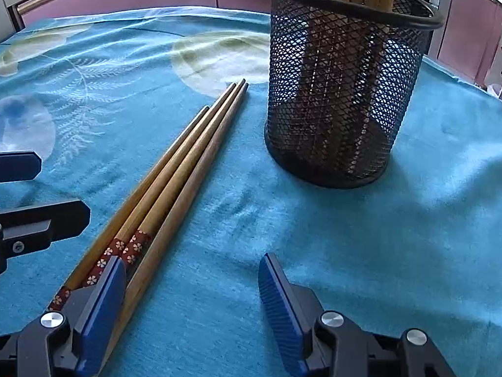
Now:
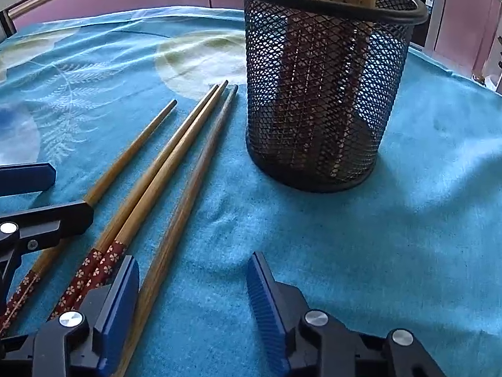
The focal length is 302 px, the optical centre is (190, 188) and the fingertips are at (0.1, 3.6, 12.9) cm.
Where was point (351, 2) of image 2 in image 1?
[372, 7]
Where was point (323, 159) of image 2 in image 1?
[341, 155]
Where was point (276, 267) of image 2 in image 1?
[297, 259]
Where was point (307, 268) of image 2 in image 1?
[327, 259]
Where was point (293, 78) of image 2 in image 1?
[313, 77]
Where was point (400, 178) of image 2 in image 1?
[411, 177]
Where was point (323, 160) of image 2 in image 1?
[341, 156]
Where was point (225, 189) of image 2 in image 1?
[246, 183]
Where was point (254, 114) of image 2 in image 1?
[274, 110]
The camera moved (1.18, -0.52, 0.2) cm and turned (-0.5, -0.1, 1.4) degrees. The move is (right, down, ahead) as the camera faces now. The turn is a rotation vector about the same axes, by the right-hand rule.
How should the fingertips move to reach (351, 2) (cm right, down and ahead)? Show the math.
In image 1: (372, 7)
Lens distortion: too large to triangulate
Depth by eye ≈ 11.8 cm
Right of the camera ≈ 8.4 cm
Down from the camera ≈ -9.6 cm
From the fingertips = (right, down, depth) - fingertips = (8.4, -9.6, 11.8) - (0.1, 3.6, 12.9) = (8.3, -13.2, -1.1) cm
Would closing now pinch that exact spot? no
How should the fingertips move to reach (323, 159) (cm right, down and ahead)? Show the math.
In image 1: (341, 155)
Lens distortion: too large to triangulate
Depth by eye ≈ 13.5 cm
Right of the camera ≈ 6.4 cm
Down from the camera ≈ -1.4 cm
From the fingertips = (right, down, depth) - fingertips = (6.4, -1.4, 13.5) - (0.1, 3.6, 12.9) = (6.3, -5.0, 0.6) cm
Would closing now pinch that exact spot? no
